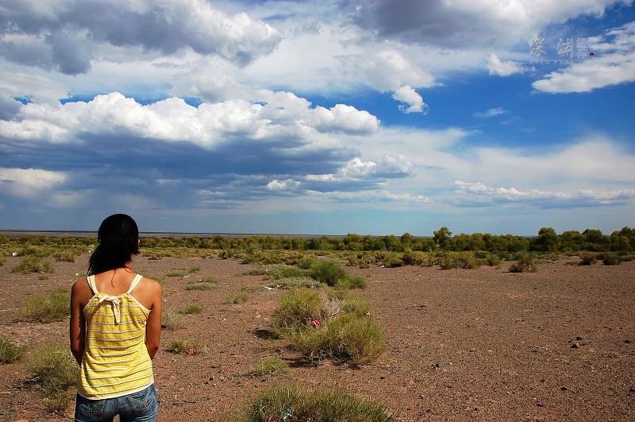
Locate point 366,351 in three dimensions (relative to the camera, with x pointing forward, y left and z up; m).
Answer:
(8.44, -0.89, -2.57)

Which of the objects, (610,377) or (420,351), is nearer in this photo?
(610,377)

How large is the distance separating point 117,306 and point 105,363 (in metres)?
0.37

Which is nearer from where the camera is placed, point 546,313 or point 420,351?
point 420,351

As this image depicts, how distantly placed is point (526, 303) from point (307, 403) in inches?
520

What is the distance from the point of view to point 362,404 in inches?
204

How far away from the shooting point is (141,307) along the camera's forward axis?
286cm

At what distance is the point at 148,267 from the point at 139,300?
2959 cm

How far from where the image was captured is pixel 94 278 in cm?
282

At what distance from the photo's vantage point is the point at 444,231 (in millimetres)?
62062

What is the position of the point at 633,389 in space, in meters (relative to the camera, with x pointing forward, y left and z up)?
(6.92, -4.75, -2.67)

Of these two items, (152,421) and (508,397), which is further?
(508,397)

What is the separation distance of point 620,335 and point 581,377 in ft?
13.7

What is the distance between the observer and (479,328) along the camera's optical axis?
11828 mm

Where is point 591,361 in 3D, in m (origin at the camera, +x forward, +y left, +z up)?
(8.47, -5.04, -2.77)

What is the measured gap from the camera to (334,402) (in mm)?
5000

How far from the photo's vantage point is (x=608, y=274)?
2544 centimetres

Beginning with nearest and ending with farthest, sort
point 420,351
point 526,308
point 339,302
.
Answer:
point 420,351
point 339,302
point 526,308

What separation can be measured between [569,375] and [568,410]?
5.69 feet

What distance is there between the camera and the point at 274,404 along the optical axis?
16.7ft

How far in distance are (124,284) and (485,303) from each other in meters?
15.3

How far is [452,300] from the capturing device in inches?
675

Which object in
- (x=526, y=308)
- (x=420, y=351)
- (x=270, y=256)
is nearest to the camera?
(x=420, y=351)
